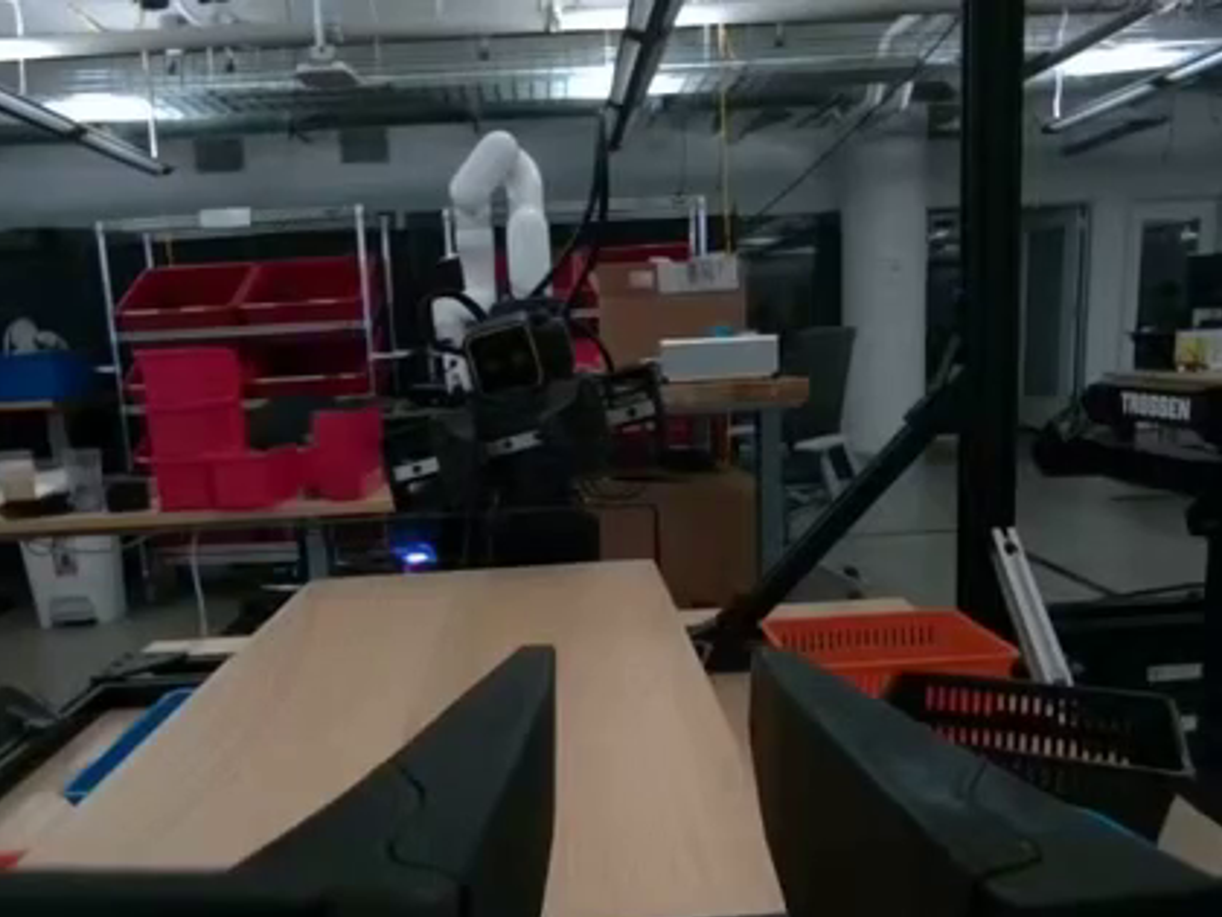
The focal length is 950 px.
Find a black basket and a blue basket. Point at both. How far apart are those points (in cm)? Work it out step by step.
Black basket: pixel (1089, 726), depth ≈ 56.7 cm
Blue basket: pixel (30, 376), depth ≈ 423.0 cm
Offset in the image plane ≈ 292.5 cm
Depth offset = 423.0 - 56.7 = 366.3 cm
Straight-line distance = sqrt(offset in the image plane^2 + depth offset^2) = sqrt(292.5^2 + 366.3^2) = 468.8 cm
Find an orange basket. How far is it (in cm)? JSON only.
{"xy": [883, 644], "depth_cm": 70.7}
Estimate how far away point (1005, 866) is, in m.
0.061
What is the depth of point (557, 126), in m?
5.217
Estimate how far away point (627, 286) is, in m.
2.783
